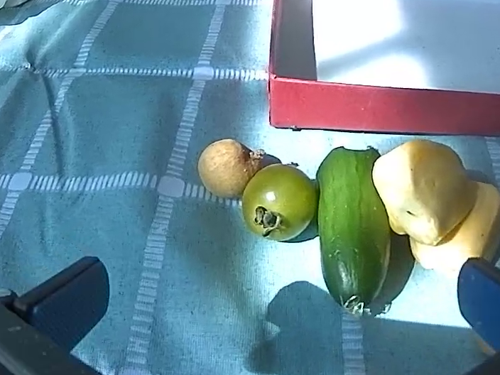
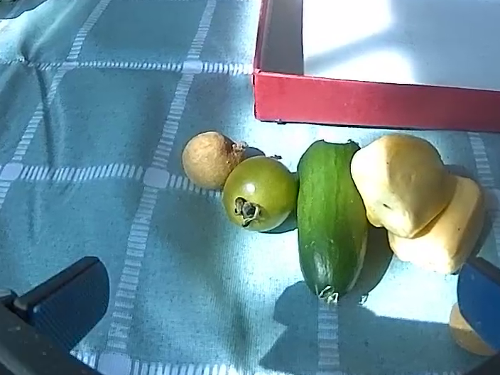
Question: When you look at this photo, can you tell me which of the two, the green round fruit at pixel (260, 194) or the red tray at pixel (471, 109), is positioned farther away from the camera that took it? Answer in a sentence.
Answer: The more distant is the red tray.

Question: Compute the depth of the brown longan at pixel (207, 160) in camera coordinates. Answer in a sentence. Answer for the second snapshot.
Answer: The camera is 255 mm from the brown longan at pixel (207, 160).

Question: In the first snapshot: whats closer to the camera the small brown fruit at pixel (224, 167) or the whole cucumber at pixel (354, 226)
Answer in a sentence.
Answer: The whole cucumber is closer to the camera.

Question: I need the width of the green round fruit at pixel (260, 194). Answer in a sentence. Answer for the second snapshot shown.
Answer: It measures about 34 mm.

